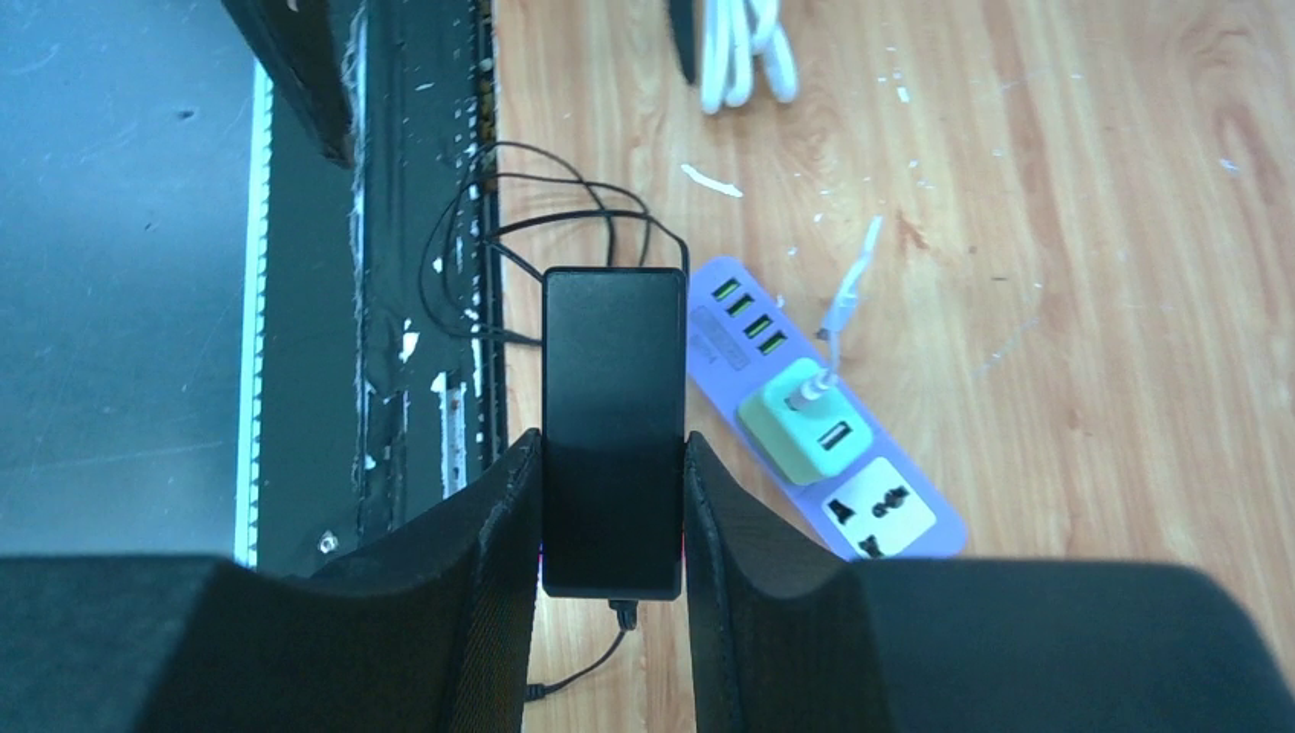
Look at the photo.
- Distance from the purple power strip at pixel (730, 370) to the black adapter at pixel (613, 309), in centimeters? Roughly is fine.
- 16 cm
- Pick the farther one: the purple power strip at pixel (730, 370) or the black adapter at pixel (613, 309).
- The purple power strip
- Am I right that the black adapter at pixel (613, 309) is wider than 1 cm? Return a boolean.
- True
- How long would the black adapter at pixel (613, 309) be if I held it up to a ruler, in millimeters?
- 68 mm
